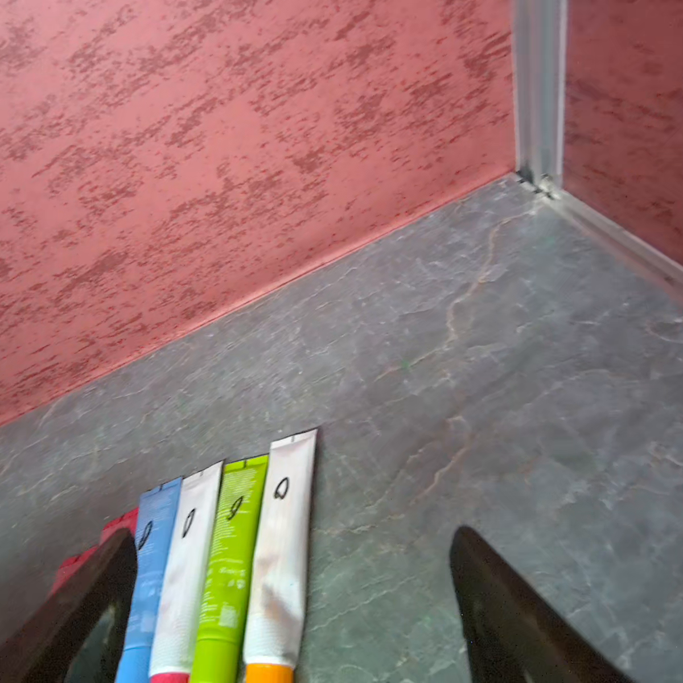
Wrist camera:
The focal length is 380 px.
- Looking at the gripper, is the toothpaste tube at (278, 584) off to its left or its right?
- My answer: left.
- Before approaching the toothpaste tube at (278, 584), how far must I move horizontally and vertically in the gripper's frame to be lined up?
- Move 1 centimetre to the left and 16 centimetres down.
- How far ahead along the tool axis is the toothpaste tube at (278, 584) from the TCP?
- It's 10 centimetres.
